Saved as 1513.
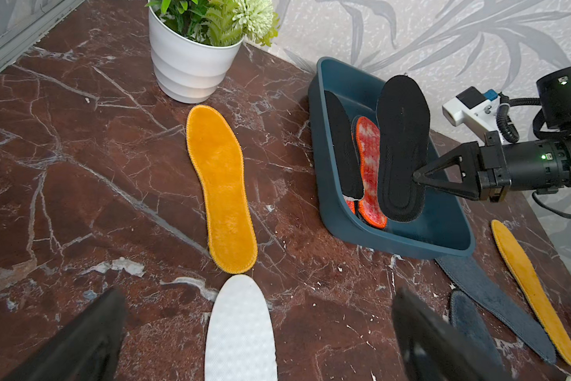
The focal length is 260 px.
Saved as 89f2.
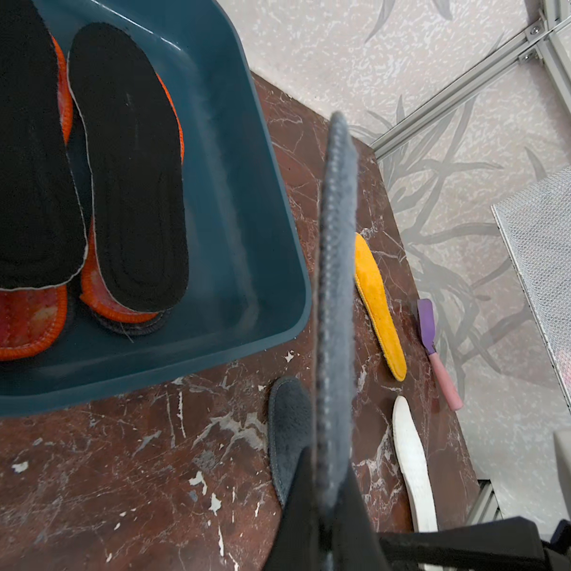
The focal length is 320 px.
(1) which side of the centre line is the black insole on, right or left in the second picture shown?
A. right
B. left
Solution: B.
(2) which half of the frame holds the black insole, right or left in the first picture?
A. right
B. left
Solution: A.
